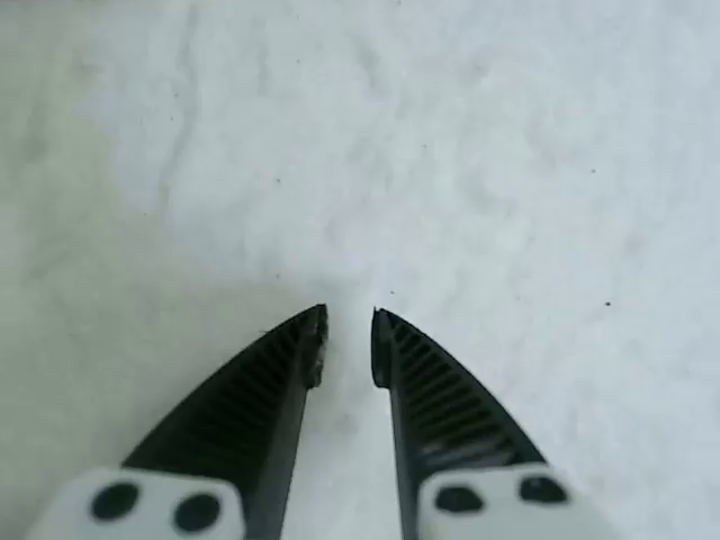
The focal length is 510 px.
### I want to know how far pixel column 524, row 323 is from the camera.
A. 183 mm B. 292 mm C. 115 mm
A

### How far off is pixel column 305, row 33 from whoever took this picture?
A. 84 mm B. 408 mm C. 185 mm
C

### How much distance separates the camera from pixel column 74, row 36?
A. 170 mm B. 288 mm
A

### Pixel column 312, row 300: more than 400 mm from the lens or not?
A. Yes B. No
B

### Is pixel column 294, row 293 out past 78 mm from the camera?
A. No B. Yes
B

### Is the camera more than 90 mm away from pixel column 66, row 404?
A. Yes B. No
A

